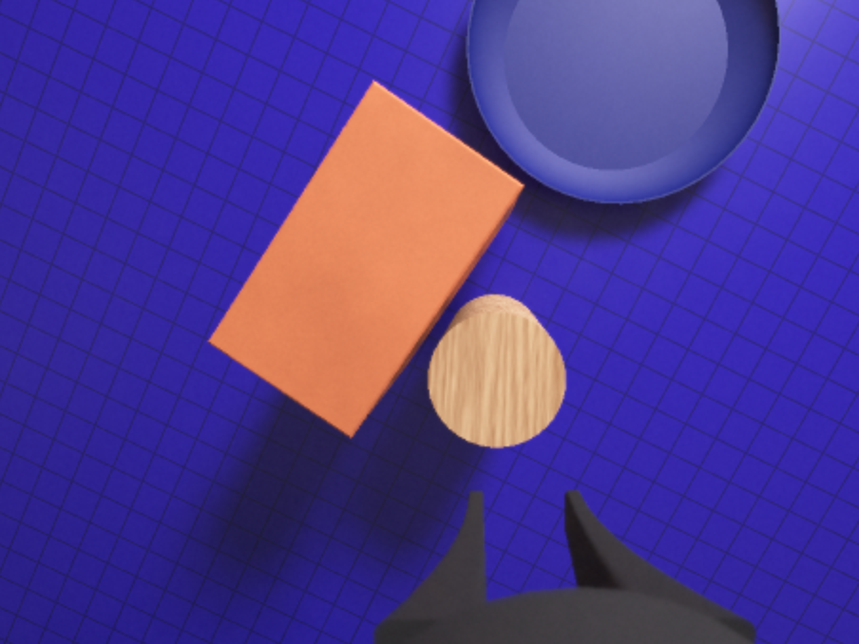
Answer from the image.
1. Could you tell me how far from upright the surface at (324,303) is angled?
about 90°
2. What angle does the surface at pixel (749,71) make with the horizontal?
about 35°
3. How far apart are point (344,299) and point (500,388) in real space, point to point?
about 6.4cm
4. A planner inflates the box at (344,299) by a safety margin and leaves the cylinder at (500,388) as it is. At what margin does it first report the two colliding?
about 0.6cm
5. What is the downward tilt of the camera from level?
about 80°
